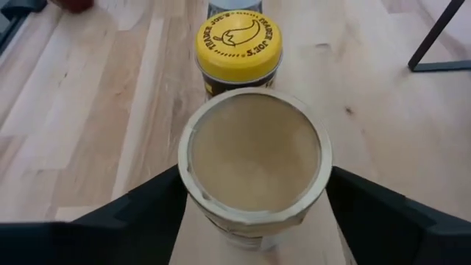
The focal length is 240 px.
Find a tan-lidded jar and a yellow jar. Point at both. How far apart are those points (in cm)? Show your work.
Tan-lidded jar: pixel (254, 158), depth: about 12.0 cm
Yellow jar: pixel (237, 45), depth: about 12.5 cm
Gap in the image plane: about 5.9 cm
Depth gap = 12.5 - 12.0 = 0.5 cm
Distance = sqrt(gap in the image plane^2 + depth gap^2) = sqrt(5.9^2 + 0.5^2) = 5.9 cm
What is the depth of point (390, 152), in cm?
20.6
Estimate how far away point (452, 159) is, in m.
0.20
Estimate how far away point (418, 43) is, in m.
0.27
